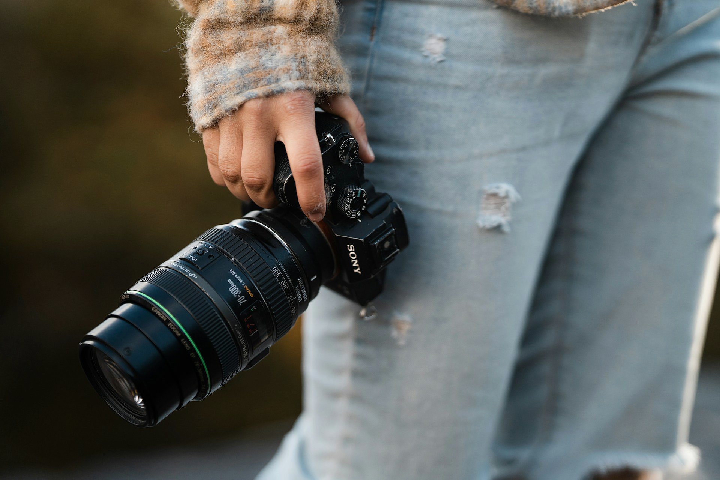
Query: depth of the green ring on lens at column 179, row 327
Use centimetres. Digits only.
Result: 52.3
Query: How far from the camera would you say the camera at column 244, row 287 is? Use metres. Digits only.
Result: 0.548
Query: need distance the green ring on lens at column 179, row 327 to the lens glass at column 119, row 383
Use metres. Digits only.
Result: 0.060
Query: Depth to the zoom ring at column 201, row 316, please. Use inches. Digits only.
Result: 20.8
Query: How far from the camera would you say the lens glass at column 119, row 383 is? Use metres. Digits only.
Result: 0.542
